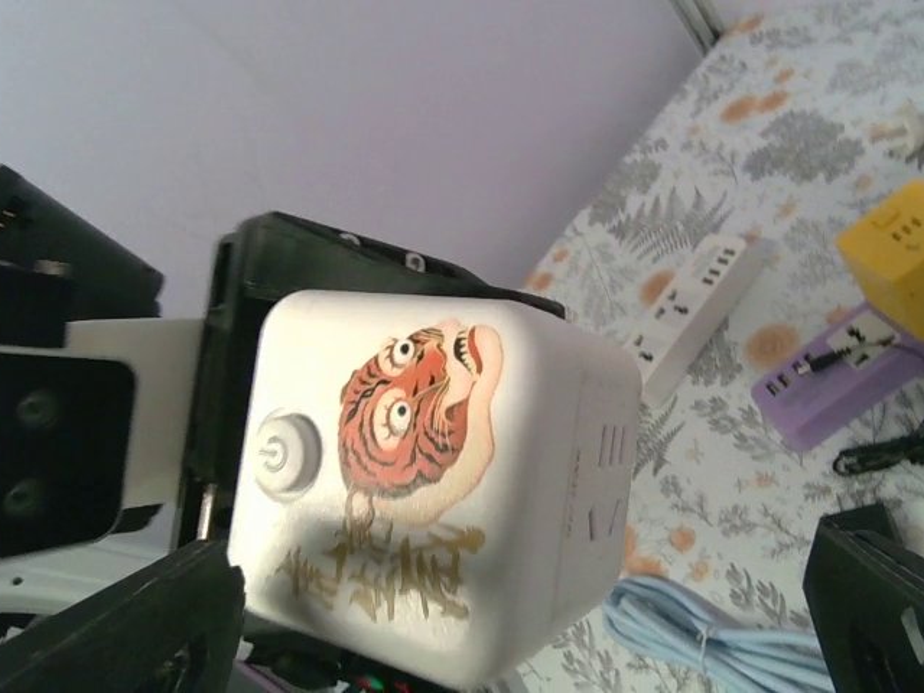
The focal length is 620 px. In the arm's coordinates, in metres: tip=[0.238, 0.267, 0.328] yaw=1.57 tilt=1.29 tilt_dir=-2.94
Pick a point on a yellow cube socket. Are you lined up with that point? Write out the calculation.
Yellow cube socket: at (920, 253)
Where the gripper would land if it went straight down: (536, 572)
Gap right in the image ~ 0.101 m
Gap up in the image ~ 0.235 m
Image right, in the arm's axes = (cos(yaw), sin(yaw)) = (cos(1.57), sin(1.57)) = (0.001, 1.000)
Image up, in the arm's axes = (-sin(yaw), cos(yaw)) = (-1.000, 0.001)
Move = gap right * image right + gap up * image up = 0.101 * (0.001, 1.000) + 0.235 * (-1.000, 0.001) = (-0.235, 0.101) m
New position = tip + move = (0.238, 0.267) + (-0.235, 0.101) = (0.003, 0.368) m
Length of the move = sqrt((-0.235)**2 + 0.101**2) = 0.256 m
Lined up (within 0.02 m)? 0.256 >= 0.02, so no
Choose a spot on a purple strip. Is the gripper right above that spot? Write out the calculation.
Purple strip: at (862, 378)
Where the gripper would land if it went straight down: (536, 572)
Gap right in the image ~ 0.046 m
Gap up in the image ~ 0.220 m
Image right, in the arm's axes = (cos(yaw), sin(yaw)) = (cos(1.57), sin(1.57)) = (0.001, 1.000)
Image up, in the arm's axes = (-sin(yaw), cos(yaw)) = (-1.000, 0.001)
Move = gap right * image right + gap up * image up = 0.046 * (0.001, 1.000) + 0.220 * (-1.000, 0.001) = (-0.220, 0.046) m
New position = tip + move = (0.238, 0.267) + (-0.220, 0.046) = (0.018, 0.313) m
Length of the move = sqrt((-0.220)**2 + 0.046**2) = 0.225 m
Lined up (within 0.02 m)? 0.225 >= 0.02, so no
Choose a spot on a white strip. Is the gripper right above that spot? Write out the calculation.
White strip: at (696, 309)
Where the gripper would land if it went straight down: (536, 572)
Gap right in the image ~ -0.043 m (as if seen from straight overhead; perspective puts the point's pixel right of the landing spot)
Gap up in the image ~ 0.342 m
Image right, in the arm's axes = (cos(yaw), sin(yaw)) = (cos(1.57), sin(1.57)) = (0.001, 1.000)
Image up, in the arm's axes = (-sin(yaw), cos(yaw)) = (-1.000, 0.001)
Move = gap right * image right + gap up * image up = -0.043 * (0.001, 1.000) + 0.342 * (-1.000, 0.001) = (-0.342, -0.043) m
New position = tip + move = (0.238, 0.267) + (-0.342, -0.043) = (-0.104, 0.224) m
Length of the move = sqrt((-0.342)**2 + (-0.043)**2) = 0.345 m
Lined up (within 0.02 m)? 0.345 >= 0.02, so no
